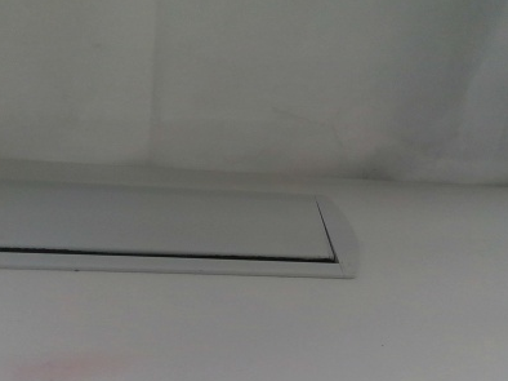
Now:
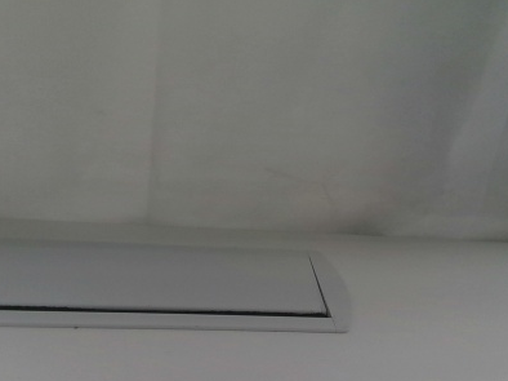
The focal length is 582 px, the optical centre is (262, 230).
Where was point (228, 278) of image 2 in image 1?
[233, 222]
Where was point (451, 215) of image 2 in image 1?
[465, 159]
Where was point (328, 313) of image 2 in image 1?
[335, 258]
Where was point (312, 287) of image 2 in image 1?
[319, 232]
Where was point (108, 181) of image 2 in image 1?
[108, 120]
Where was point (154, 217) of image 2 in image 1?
[156, 159]
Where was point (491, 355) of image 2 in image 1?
[502, 303]
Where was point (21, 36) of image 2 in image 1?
out of view
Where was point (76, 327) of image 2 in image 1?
[77, 270]
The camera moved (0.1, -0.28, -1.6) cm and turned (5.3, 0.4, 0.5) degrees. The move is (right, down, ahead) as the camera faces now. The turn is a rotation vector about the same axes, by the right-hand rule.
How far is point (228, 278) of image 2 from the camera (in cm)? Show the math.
Match in image 1: (233, 222)
Lens distortion: small
Corrected for the turn = (233, 222) rotated by (-5.3, -0.4, -0.5) degrees = (229, 276)
Parallax in y = 276 - 278 = -2 px, too small to triangulate
Depth ~ 48.1 cm
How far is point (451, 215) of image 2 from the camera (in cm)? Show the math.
Match in image 1: (465, 159)
Lens distortion: small
Corrected for the turn = (465, 159) rotated by (-5.3, -0.4, -0.5) degrees = (459, 212)
Parallax in x = 459 - 451 = 8 px, too small to triangulate
Depth ~ 59.1 cm
